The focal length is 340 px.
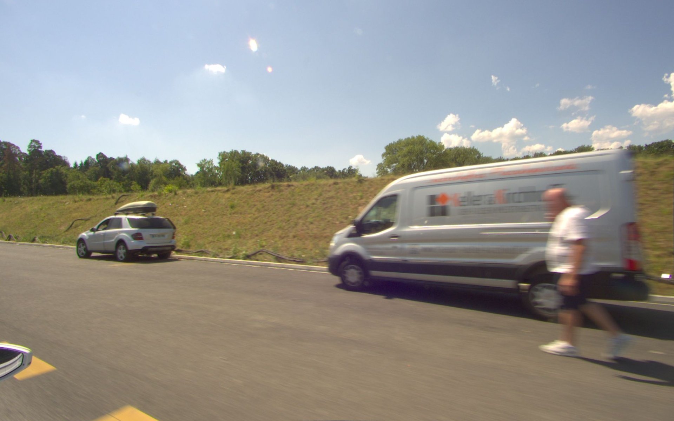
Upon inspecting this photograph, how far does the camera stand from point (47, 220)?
29.0 metres

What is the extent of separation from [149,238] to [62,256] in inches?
186

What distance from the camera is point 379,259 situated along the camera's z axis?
7.07 m

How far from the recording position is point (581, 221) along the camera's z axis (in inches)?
143

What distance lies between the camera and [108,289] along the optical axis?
7573 millimetres

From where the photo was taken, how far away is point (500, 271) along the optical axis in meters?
5.62

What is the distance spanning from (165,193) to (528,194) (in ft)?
81.0

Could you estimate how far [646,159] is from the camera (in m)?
11.7

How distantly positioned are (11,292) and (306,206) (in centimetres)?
1068

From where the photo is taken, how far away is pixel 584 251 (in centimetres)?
353

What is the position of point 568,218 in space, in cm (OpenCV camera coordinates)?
(254, 1, 379)

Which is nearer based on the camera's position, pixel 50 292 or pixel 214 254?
pixel 50 292

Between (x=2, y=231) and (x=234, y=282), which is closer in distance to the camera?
(x=234, y=282)

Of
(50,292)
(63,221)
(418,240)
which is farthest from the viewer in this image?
(63,221)

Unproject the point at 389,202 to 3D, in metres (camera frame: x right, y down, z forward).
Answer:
(1.14, -0.29, 7.59)

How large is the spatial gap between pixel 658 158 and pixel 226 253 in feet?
52.9

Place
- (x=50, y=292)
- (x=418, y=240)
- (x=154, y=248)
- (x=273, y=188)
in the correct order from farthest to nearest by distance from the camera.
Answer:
1. (x=273, y=188)
2. (x=154, y=248)
3. (x=50, y=292)
4. (x=418, y=240)

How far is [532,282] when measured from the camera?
17.9 ft

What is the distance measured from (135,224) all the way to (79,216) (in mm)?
19078

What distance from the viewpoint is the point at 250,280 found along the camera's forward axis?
28.9 feet

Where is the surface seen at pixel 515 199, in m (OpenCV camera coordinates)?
(2.87, -0.27, 5.55)

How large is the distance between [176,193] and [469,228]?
2293cm

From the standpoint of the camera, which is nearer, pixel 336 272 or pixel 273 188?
pixel 336 272
